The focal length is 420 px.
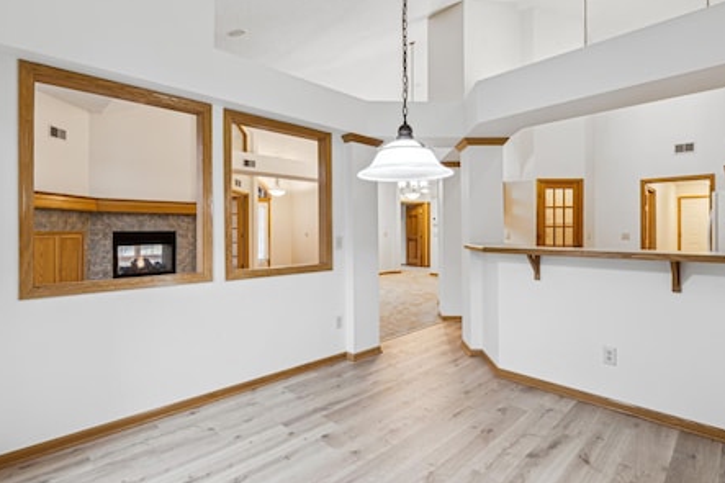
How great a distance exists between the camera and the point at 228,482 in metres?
2.28

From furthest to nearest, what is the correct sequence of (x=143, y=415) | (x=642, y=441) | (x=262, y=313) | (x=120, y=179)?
(x=120, y=179) → (x=262, y=313) → (x=143, y=415) → (x=642, y=441)

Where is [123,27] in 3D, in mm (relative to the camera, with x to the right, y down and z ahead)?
(-1513, -1372, 2714)

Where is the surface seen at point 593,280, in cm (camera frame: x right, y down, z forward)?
(178, 30, 312)

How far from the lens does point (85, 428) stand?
277 centimetres

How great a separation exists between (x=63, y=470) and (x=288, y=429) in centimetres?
124

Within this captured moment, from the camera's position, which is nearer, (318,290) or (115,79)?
(115,79)

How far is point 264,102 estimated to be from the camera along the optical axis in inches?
135

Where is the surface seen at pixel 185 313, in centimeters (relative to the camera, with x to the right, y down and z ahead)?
(-132, 54, 324)

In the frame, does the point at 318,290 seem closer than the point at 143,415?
No

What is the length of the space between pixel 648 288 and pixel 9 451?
4.12 metres

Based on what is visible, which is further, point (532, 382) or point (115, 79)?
point (532, 382)

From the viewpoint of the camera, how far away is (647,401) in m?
2.85

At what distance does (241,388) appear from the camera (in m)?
3.54

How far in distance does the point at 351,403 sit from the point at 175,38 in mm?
2942

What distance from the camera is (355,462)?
95.6 inches

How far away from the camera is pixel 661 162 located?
6113 millimetres

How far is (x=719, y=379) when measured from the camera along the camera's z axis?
2529 millimetres

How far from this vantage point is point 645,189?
630 cm

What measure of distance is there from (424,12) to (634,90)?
8.95 ft

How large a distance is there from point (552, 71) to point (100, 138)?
5.77m

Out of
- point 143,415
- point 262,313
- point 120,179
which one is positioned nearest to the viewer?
point 143,415

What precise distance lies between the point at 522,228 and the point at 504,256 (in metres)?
3.36
